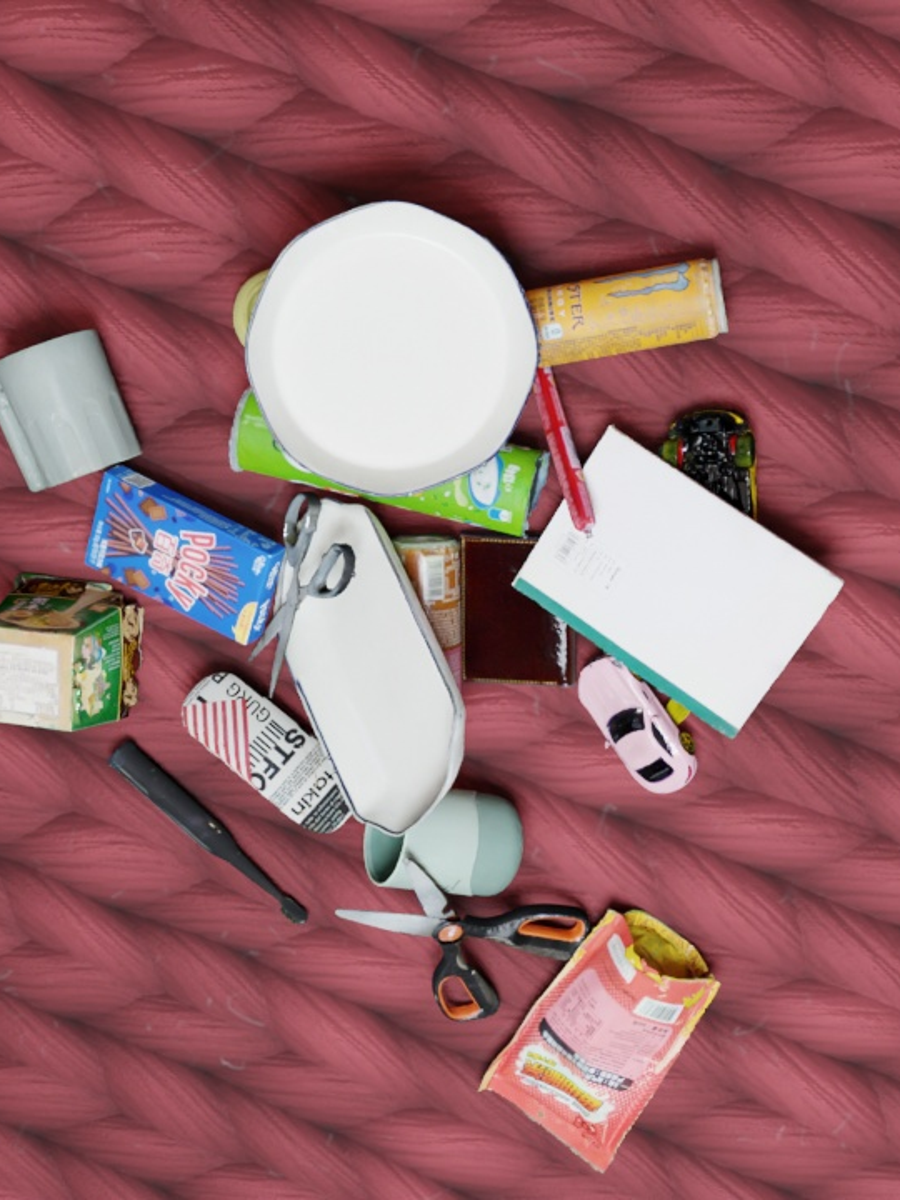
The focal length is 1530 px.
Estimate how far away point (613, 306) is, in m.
1.102
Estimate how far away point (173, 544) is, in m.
1.199
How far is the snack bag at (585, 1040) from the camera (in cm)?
125.2
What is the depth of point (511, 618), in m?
1.198
